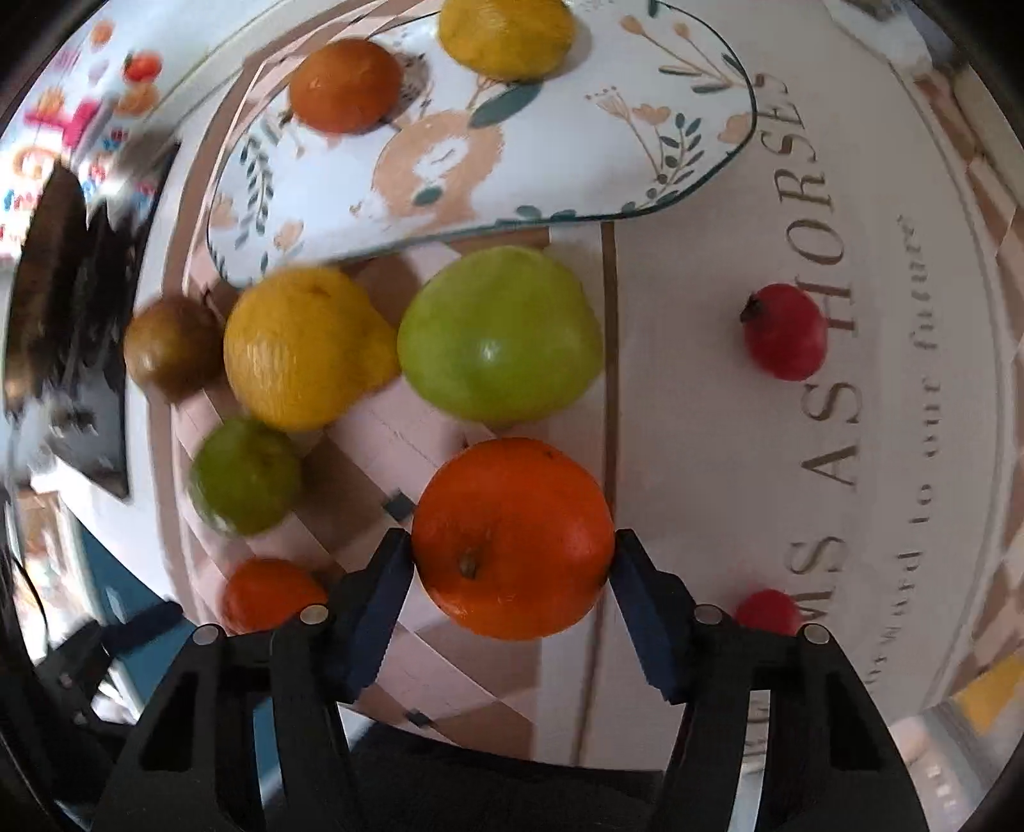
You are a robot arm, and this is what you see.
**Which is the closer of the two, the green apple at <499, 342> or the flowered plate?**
the green apple

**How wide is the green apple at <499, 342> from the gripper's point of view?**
That'd be about 5 cm.

